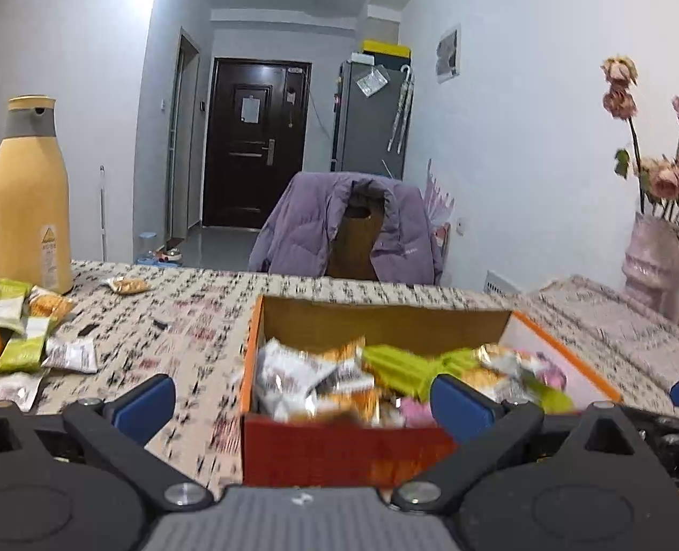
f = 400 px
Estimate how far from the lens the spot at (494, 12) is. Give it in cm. 152.7 cm
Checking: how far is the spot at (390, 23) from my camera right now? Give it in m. 3.258 m
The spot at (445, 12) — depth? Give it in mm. 2131 mm
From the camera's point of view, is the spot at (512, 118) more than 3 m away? no
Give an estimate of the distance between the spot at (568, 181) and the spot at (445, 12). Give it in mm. 1701 mm
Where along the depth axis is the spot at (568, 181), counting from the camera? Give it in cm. 115.0 cm
